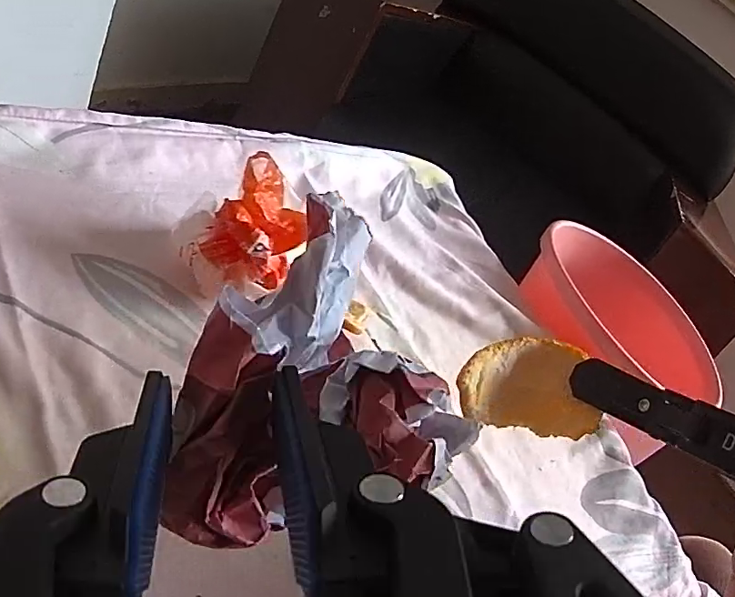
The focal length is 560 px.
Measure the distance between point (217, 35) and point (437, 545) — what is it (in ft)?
4.71

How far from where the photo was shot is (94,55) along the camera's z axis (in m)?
0.77

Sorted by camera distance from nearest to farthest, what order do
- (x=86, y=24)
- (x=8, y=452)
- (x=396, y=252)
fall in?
1. (x=8, y=452)
2. (x=396, y=252)
3. (x=86, y=24)

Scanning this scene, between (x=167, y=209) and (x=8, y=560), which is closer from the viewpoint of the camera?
(x=8, y=560)

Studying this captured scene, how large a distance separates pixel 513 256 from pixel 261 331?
719 millimetres

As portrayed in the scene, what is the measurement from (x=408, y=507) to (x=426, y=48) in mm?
1087

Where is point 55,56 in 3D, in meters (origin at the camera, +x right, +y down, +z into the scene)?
(-0.468, -0.376, 0.708)

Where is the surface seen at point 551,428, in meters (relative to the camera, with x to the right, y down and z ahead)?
(0.087, 0.059, 0.245)

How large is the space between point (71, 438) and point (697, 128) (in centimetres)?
130.0

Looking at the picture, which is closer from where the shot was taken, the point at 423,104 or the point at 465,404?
the point at 465,404

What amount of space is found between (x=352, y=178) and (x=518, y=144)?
0.88 meters

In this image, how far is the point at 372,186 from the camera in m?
0.41

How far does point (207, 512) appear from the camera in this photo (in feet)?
0.36

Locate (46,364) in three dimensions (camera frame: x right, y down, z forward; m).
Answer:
(-0.123, 0.028, 0.192)

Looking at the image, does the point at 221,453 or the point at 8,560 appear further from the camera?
the point at 221,453

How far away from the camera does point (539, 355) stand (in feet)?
0.80

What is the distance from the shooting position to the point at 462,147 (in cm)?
102.0

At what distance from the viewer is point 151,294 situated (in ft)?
0.81

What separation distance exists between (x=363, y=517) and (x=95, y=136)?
29.3 centimetres

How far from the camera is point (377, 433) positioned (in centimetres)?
12.3

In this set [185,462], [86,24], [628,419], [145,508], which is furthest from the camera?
[86,24]

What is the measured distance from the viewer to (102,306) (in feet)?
0.74

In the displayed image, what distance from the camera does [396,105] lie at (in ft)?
3.33
